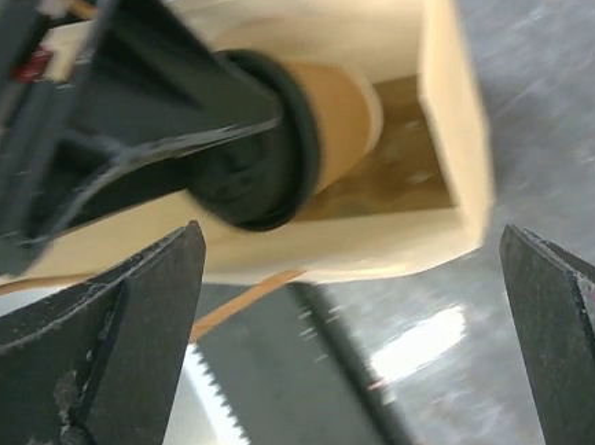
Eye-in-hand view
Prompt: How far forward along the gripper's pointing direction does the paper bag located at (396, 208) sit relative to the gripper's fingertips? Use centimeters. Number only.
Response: 18.3

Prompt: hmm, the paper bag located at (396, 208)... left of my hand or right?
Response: right

